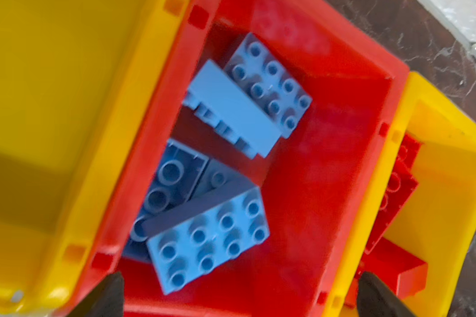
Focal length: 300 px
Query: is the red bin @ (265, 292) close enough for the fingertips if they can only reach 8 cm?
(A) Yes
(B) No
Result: (B)
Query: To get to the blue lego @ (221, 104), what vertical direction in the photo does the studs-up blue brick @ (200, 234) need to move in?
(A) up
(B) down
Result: (A)
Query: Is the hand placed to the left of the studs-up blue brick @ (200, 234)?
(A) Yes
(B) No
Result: (B)
